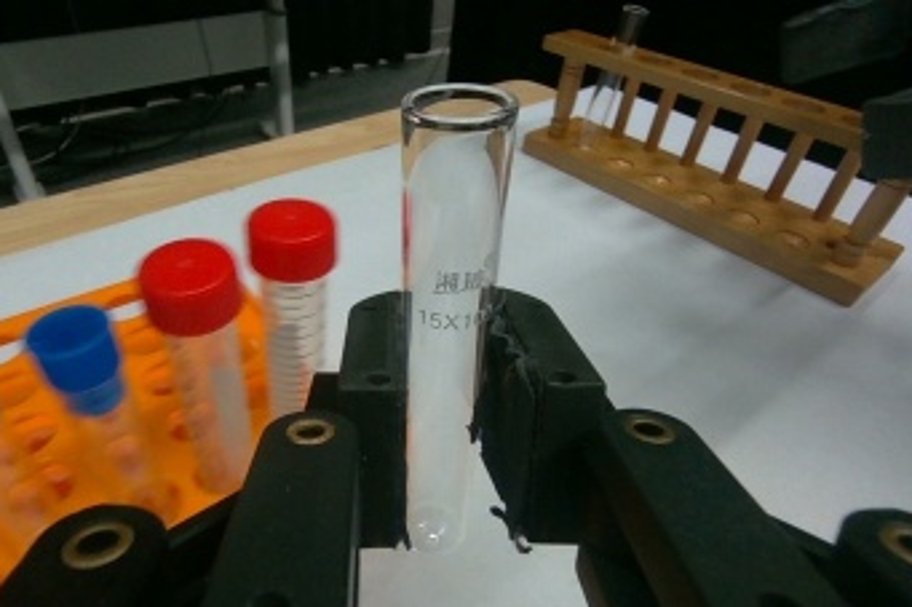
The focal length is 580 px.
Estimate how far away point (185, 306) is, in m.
0.114
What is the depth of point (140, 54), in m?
1.516
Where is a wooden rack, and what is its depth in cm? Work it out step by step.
Position in the image: (825, 252)
Edge pixels: (563, 71), (884, 225)
Span in pixels = √((884 - 563)² + (225 - 71)²) = 356 px
Physical span ≈ 21.5 cm
Distance = focal length · physical span / span in pixels = 580 · 21.5 / 356 = 35.0 cm
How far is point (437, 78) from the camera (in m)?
2.426
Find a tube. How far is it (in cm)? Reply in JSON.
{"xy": [458, 116], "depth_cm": 7.2}
